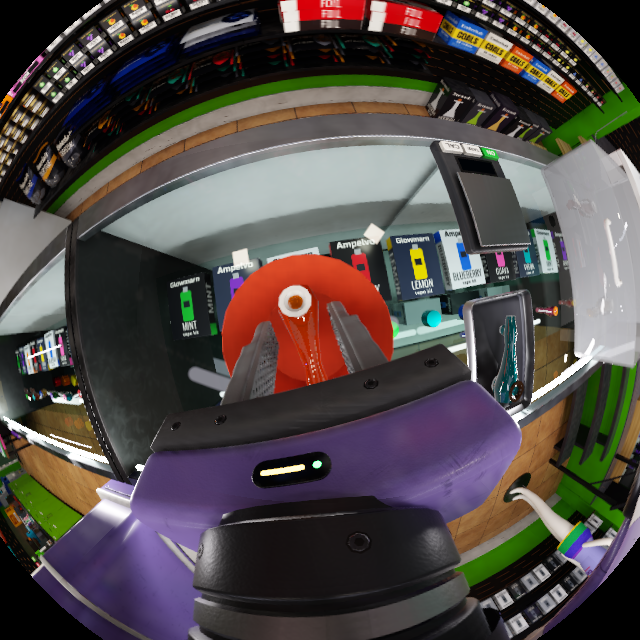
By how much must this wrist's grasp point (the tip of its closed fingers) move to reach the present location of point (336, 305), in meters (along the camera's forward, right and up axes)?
(-0.017, 0.026, 0.015)

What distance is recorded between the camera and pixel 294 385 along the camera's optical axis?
0.22 meters

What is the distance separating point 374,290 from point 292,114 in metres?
1.67

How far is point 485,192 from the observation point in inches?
7.55

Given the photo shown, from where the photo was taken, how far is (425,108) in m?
1.12

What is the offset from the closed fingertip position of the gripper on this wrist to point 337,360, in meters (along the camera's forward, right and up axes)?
(0.037, 0.031, -0.035)

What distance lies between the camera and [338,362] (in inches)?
8.76

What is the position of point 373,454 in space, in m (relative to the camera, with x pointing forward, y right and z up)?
(0.044, 0.012, -0.029)

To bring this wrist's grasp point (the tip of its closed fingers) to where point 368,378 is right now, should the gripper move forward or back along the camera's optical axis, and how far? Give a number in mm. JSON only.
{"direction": "back", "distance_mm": 115}

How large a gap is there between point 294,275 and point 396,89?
1814 millimetres

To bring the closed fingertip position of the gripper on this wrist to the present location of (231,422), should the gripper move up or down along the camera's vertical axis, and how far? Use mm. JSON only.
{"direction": "down", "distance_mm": 28}

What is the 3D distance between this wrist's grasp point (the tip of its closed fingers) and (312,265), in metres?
0.05

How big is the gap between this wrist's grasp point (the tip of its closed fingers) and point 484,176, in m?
0.27

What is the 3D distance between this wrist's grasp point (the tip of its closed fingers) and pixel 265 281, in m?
0.05

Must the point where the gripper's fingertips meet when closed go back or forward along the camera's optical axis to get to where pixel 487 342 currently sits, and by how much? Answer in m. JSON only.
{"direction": "forward", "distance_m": 0.039}

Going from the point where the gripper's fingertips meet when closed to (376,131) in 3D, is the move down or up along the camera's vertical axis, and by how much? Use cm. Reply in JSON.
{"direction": "up", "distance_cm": 23.4}

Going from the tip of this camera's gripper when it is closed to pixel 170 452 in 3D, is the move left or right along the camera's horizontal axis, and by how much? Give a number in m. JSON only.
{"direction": "left", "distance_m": 0.034}

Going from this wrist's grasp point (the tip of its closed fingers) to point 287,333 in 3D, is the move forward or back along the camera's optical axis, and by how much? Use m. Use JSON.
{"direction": "forward", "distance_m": 0.036}

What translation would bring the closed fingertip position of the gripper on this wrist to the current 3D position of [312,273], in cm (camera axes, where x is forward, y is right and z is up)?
(1.0, 0.8, 4.4)

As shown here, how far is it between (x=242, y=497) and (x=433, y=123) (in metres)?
0.39
